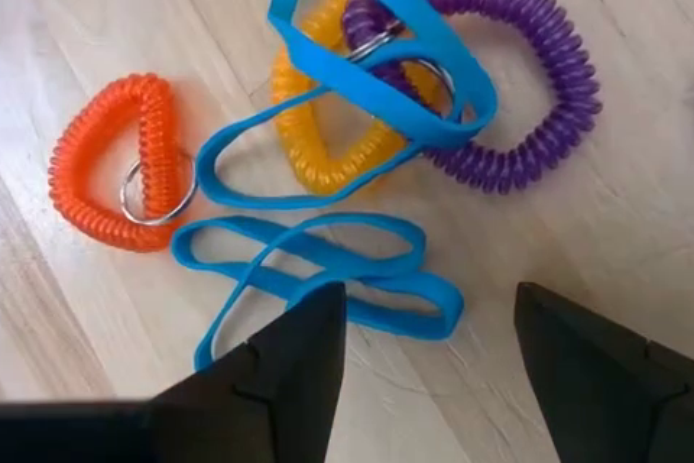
Which side of the orange-red coil at <136, 96>, left or right as the camera sees it, would you poke so that it slides closer to the yellow coil at <326, 174>?
(1) left
(2) right
-> (1) left
A curtain is raised over the photo from its bottom edge. Which of the orange-red coil at <136, 96> or the yellow coil at <326, 174> gets covered first?
(1) the orange-red coil
(2) the yellow coil
-> (2) the yellow coil
If the yellow coil at <326, 174> tows the orange-red coil at <136, 96> behind it, which way is the pair heading in the image, left or right?
(1) right
(2) left
-> (1) right
